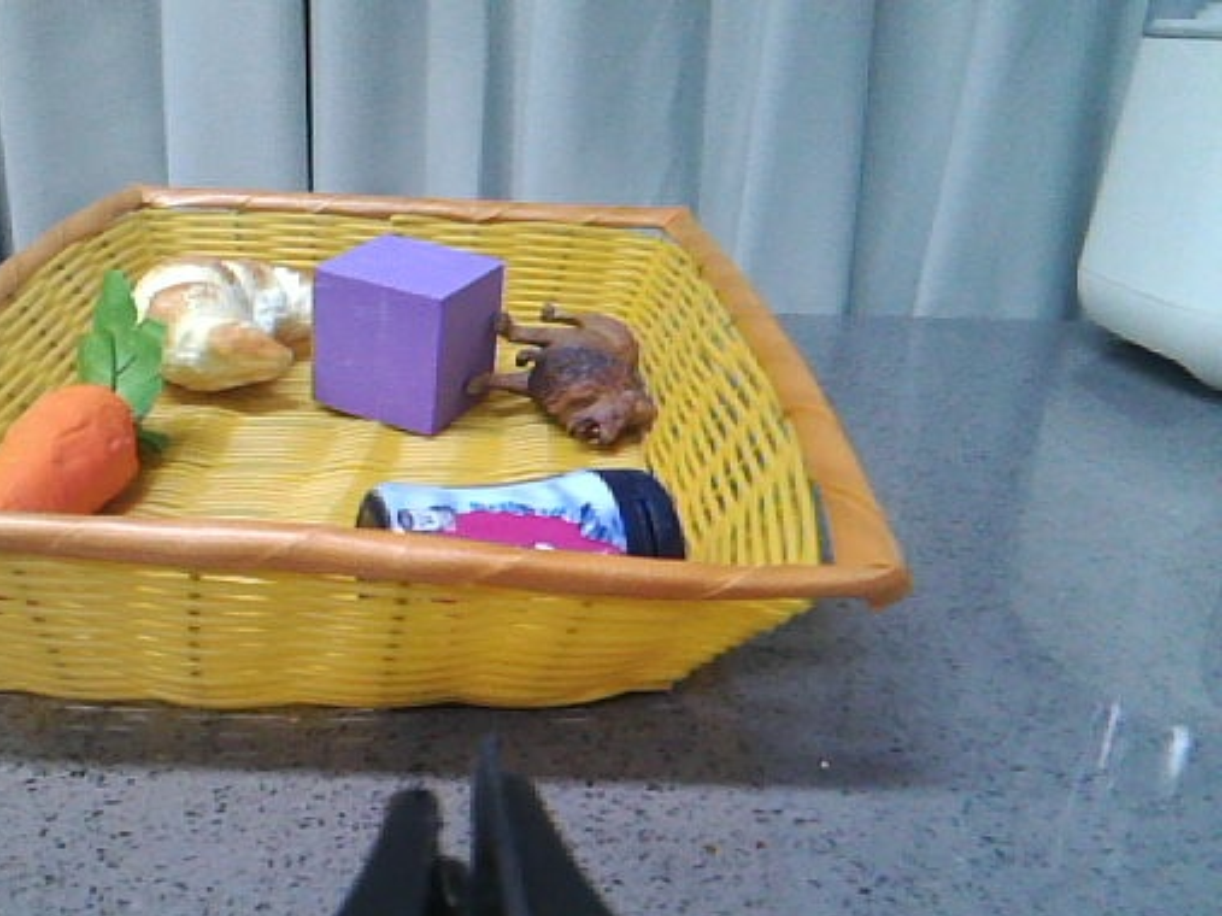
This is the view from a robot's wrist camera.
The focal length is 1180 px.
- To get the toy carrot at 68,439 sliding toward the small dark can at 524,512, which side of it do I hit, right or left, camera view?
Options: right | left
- left
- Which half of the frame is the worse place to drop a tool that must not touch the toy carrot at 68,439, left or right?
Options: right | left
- left
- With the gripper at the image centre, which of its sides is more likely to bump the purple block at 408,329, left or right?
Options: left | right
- left
